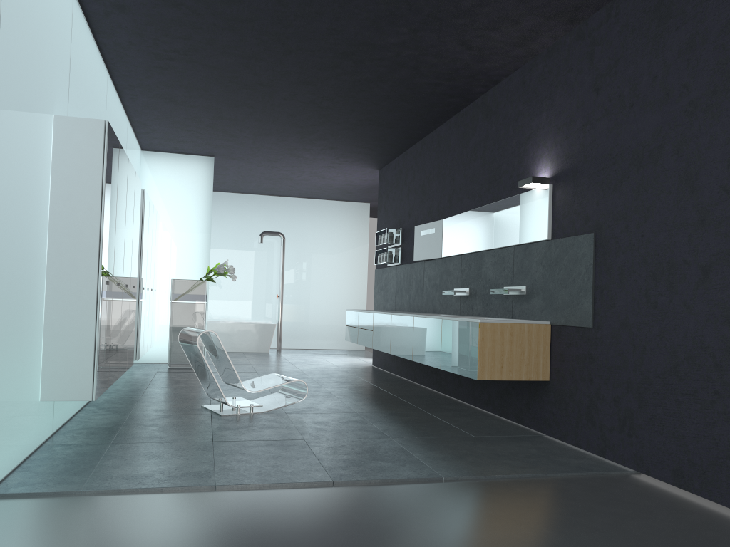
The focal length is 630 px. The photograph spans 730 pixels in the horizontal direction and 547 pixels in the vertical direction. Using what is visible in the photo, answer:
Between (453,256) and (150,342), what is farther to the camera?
(150,342)

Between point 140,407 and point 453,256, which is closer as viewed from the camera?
point 140,407

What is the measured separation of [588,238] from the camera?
5422mm

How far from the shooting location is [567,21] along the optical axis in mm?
5659

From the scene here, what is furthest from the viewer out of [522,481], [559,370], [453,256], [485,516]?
[453,256]

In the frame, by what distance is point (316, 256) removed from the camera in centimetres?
1584

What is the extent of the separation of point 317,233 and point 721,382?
12493mm

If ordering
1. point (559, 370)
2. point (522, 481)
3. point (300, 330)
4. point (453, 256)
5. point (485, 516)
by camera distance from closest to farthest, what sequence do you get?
point (485, 516), point (522, 481), point (559, 370), point (453, 256), point (300, 330)

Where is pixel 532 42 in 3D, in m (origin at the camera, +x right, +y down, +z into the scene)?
(1.62, -2.38, 6.14)

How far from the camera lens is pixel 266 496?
153 inches

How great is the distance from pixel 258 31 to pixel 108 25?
4.72ft

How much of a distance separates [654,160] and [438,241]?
4.31m

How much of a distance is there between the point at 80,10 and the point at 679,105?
201 inches

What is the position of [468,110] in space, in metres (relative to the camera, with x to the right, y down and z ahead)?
(1.33, -2.27, 8.13)

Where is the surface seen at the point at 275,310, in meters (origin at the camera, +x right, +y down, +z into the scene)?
(-2.20, 0.58, 15.57)

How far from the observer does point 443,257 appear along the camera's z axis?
28.5 feet

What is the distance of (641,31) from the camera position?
4889 millimetres

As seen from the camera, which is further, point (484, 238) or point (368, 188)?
point (368, 188)

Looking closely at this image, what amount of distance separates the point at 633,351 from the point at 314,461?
8.40 feet

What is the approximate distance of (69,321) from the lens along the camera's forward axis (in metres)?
4.90

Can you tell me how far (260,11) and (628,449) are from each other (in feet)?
15.8

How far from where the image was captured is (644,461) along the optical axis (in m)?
4.65

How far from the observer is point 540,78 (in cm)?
637
